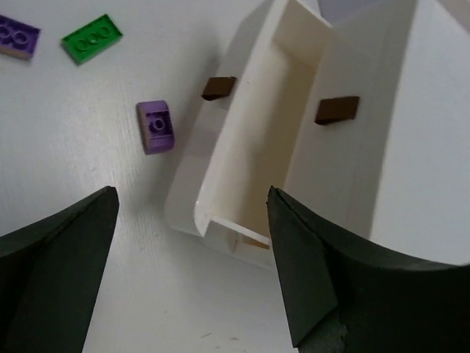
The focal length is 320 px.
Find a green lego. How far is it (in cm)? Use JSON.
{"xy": [98, 35], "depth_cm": 37.7}
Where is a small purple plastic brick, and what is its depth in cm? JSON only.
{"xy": [153, 112], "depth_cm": 38.7}
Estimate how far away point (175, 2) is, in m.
0.434
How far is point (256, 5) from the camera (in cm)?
49.4
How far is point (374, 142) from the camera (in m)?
0.229
